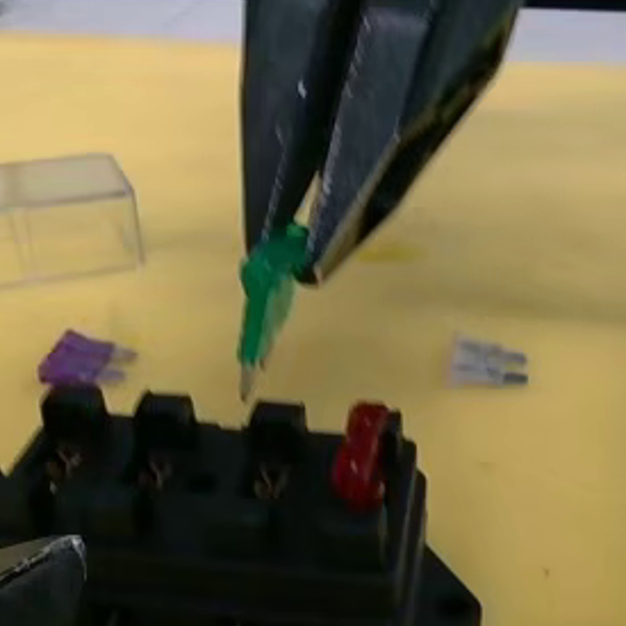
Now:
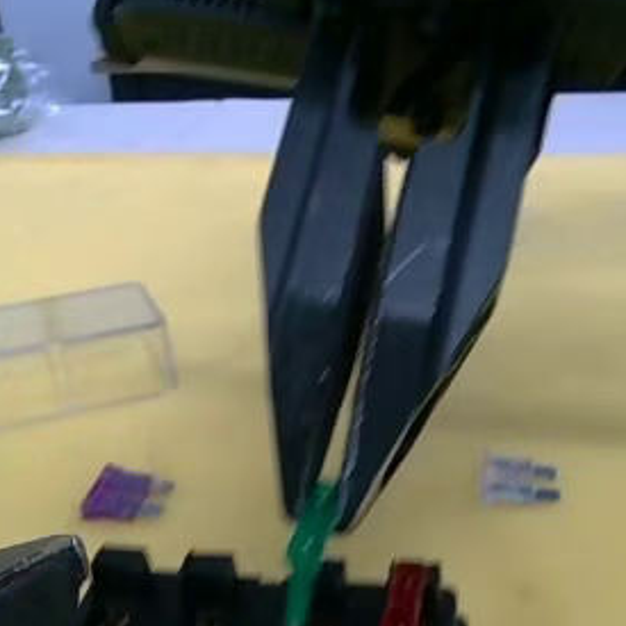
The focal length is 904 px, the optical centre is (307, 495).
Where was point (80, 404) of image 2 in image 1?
[43, 273]
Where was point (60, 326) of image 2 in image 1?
[23, 190]
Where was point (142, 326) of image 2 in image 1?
[109, 194]
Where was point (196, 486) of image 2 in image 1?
[159, 351]
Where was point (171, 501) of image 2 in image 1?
[133, 368]
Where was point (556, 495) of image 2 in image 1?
[524, 379]
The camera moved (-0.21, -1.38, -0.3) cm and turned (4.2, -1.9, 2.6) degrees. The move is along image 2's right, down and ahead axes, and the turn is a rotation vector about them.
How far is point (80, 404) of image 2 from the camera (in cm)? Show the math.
Same point in image 1: (43, 273)
Lens distortion: small
With the camera's turn undone = (43, 273) rotated by (-4.2, 1.9, -2.6) degrees = (71, 355)
Parallax in y = 355 − 404 = -49 px
Pixels from centre = 355 − 495 = -140 px
Depth = (focal length × move down − pixels from centre × move ahead) ÷ parallax = (904 × (-1.38) − (-140) × (-0.3)) ÷ (-49) = (-1247.52 − 42) ÷ (-49) = -1289.52 ÷ (-49) = 26.3 cm
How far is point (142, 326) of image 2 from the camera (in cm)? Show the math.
Same point in image 1: (109, 194)
Lens distortion: small
With the camera's turn undone = (109, 194) rotated by (-4.2, 1.9, -2.6) degrees = (132, 276)
Parallax in y = 276 − 326 = -50 px
Pixels from centre = 276 − 495 = -219 px
Depth = (focal length × move down − pixels from centre × move ahead) ÷ parallax = (904 × (-1.38) − (-219) × (-0.3)) ÷ (-50) = (-1247.52 − 65.7) ÷ (-50) = -1313.22 ÷ (-50) = 26.3 cm
